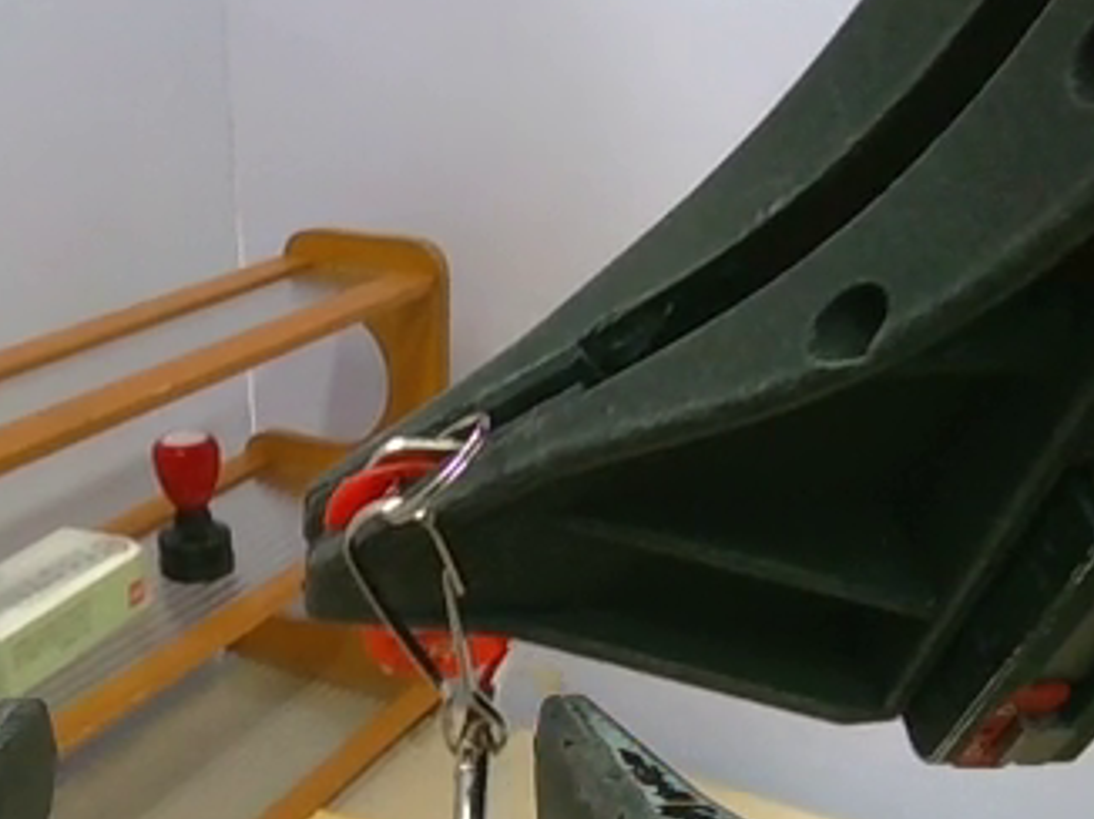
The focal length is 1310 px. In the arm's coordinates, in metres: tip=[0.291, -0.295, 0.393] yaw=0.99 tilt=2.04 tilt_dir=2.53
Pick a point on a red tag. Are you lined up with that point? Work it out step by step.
Red tag: at (364, 488)
Going straight down, the gripper lands: below the image
Offset right in the image ≈ 0.010 m
Offset up in the image ≈ 0.030 m
Image right, in the arm's axes = (cos(yaw), sin(yaw)) = (cos(0.99), sin(0.99)) = (0.549, 0.836)
Image up, in the arm's axes = (-sin(yaw), cos(yaw)) = (-0.836, 0.549)
Move = offset right × image right + offset up × image up = 0.010 × (0.549, 0.836) + 0.030 × (-0.836, 0.549) = (-0.020, 0.025) m
New position = tip + move = (0.291, -0.295) + (-0.020, 0.025) = (0.271, -0.270) m
Distance to move = √((-0.020)² + 0.025²) = 0.032 m
Lined up (within 0.02 m)? 0.032 ≥ 0.02, so no
